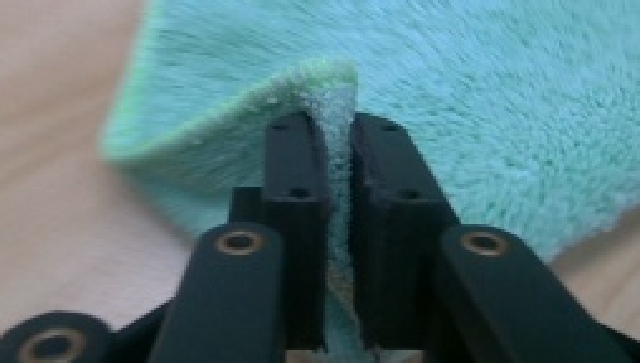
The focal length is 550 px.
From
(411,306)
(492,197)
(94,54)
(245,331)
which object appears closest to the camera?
(245,331)

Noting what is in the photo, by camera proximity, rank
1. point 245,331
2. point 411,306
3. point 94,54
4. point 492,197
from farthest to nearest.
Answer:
point 94,54
point 492,197
point 411,306
point 245,331

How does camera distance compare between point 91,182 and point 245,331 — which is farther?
point 91,182

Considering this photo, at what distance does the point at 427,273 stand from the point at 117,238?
0.088 metres

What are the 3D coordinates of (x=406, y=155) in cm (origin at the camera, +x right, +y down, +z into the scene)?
(1.5, -0.5, 9.8)

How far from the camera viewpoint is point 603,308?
0.459 ft

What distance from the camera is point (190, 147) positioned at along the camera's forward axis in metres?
0.128

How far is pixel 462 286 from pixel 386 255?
0.017 m

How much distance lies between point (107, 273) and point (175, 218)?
0.023 m

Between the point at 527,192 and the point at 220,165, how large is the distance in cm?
7.7

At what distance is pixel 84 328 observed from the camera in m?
0.063

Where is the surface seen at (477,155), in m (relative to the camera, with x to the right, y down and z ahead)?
(0.042, -0.007, 0.148)

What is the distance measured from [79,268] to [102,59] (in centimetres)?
6.5

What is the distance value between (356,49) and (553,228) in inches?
3.03

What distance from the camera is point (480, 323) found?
6.5cm

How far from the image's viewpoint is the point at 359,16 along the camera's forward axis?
174mm

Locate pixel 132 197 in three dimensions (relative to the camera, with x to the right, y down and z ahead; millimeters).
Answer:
(-50, 4, 144)

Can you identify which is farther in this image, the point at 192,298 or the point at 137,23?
the point at 137,23

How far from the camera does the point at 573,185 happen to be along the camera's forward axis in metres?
0.141

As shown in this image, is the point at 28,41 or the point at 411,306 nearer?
the point at 411,306

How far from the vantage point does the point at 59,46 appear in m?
0.163

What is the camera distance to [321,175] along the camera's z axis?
0.091 meters

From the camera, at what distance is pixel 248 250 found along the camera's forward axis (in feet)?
0.245
